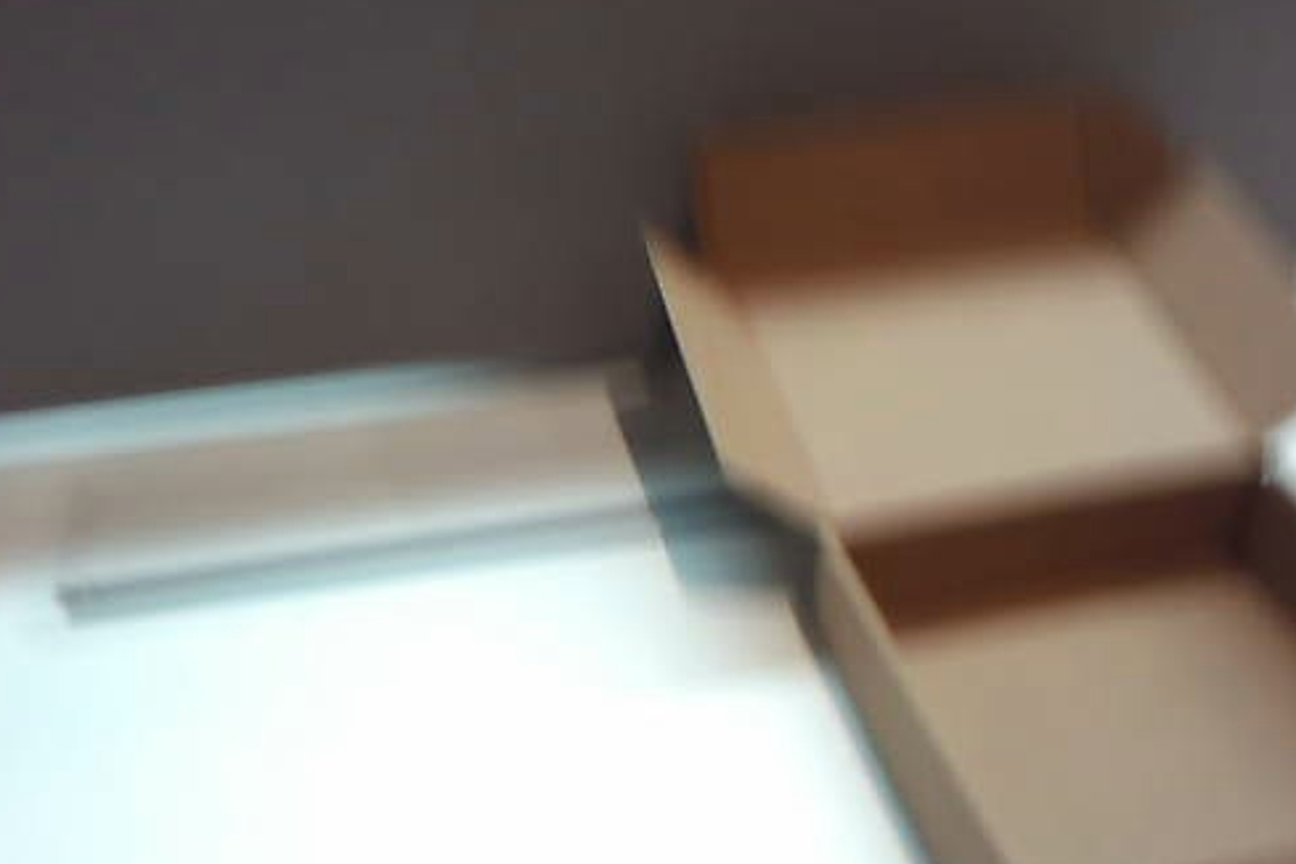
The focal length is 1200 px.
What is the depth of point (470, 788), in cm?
47.5
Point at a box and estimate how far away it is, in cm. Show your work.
Pixel: (1000, 345)
Edges: (825, 628), (1282, 418)
Span in pixels = √((1282 − 825)² + (628 − 418)²) = 503 px
Actual span ≈ 22.8 cm
Distance from the camera = focal length × actual span ÷ span in pixels = 1200 × 22.8 ÷ 503 = 54.4 cm
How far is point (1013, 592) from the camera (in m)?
0.547
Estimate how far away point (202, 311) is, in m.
0.623
